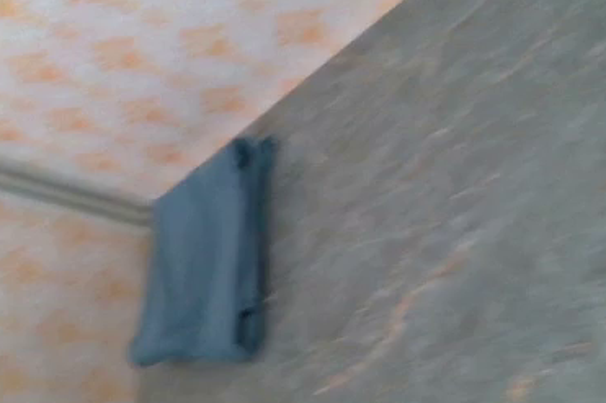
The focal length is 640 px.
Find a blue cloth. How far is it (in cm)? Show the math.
Location: (203, 302)
Edge pixels: (195, 359), (206, 162)
Size in pixels = sqrt((206 - 195)**2 + (359 - 162)**2) = 197 px
Real size ~ 21.0 cm
Depth = focal length * real size / size in pixels = 640 * 21.0 / 197 = 68.2 cm
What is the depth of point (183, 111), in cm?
72.7
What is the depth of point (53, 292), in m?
0.836
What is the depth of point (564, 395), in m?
0.355
